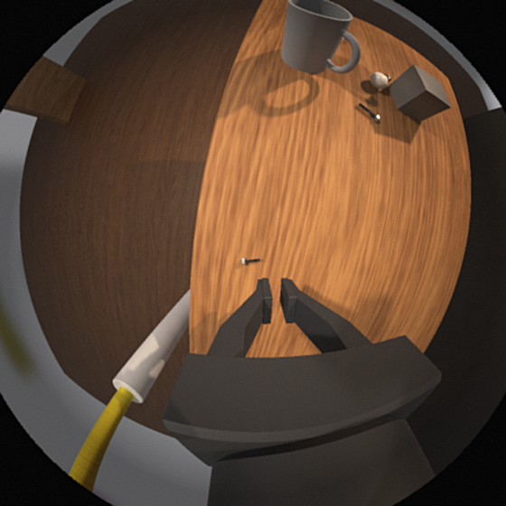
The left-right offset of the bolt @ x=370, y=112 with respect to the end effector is 0.13 metres to the right.
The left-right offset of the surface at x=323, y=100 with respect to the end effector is 0.07 metres to the right.
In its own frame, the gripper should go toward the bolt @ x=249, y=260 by 0.02 metres to the left and 0.01 metres up.
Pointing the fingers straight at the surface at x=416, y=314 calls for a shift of 0.27 metres to the right and 0.09 metres down.
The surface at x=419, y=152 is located 0.30 metres from the end effector's fingertips.
